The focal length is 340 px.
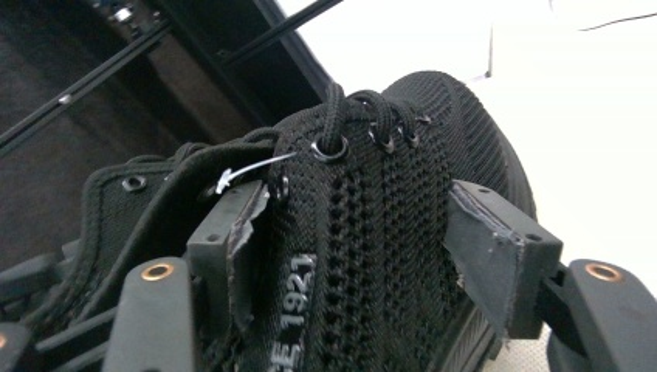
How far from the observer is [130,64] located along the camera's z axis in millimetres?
1216

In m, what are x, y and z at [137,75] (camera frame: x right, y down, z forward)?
(-0.705, -0.408, 1.236)

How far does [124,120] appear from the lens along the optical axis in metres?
1.19

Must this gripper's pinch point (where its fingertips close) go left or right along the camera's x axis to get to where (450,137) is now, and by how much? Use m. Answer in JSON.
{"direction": "right", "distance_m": 0.037}

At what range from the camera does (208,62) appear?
4.595 feet

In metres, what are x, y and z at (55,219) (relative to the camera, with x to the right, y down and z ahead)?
(-0.829, 0.102, 1.015)

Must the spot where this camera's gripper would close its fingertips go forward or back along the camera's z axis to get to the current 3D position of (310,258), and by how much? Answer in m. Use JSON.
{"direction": "back", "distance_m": 0.022}

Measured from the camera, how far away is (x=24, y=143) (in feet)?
3.06

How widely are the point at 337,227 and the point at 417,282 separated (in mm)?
29

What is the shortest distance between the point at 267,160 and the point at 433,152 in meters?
0.06

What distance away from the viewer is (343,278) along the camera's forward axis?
8.9 cm

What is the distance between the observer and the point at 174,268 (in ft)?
0.23

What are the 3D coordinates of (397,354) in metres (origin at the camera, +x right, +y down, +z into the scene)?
(0.018, 0.045, 0.089)

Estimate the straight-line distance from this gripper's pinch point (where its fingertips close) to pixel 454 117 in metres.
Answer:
0.06

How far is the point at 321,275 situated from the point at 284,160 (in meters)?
0.04

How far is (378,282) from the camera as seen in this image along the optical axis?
0.09m

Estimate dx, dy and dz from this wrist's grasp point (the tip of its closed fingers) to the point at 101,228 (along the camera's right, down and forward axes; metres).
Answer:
(-0.102, 0.011, 0.025)

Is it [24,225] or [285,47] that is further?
[285,47]

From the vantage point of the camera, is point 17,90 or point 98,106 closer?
point 17,90

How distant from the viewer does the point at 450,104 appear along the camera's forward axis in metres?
0.14

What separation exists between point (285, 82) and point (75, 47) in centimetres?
77.1

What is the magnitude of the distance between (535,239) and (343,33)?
157.9cm

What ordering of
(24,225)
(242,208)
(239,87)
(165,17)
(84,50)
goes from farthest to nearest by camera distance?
(239,87), (165,17), (84,50), (24,225), (242,208)

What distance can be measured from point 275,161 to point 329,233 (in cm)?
2.7

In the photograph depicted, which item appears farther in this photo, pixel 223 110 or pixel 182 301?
pixel 223 110

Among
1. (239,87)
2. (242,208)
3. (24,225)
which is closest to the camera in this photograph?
(242,208)

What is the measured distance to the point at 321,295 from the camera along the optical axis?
87 mm
